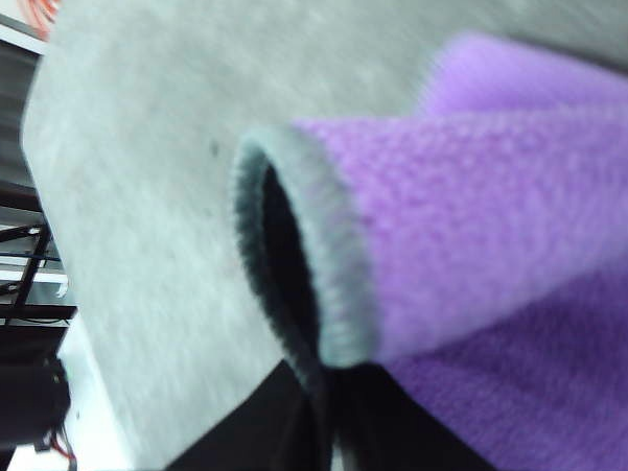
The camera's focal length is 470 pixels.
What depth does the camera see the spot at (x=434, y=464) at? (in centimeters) It's roughly 6.8 cm from the lens.
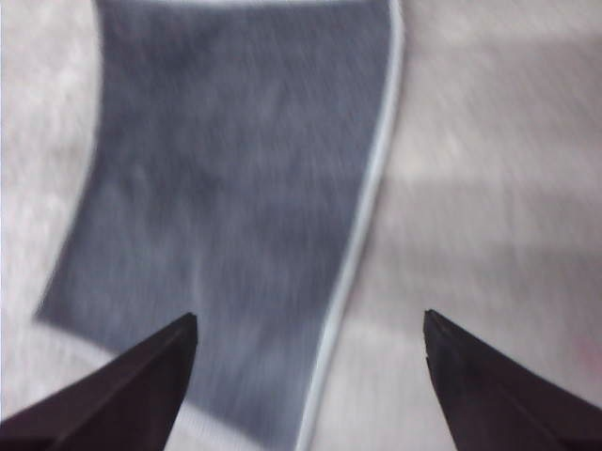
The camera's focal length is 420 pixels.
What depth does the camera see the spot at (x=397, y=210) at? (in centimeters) It's roughly 20.4 cm from the lens.
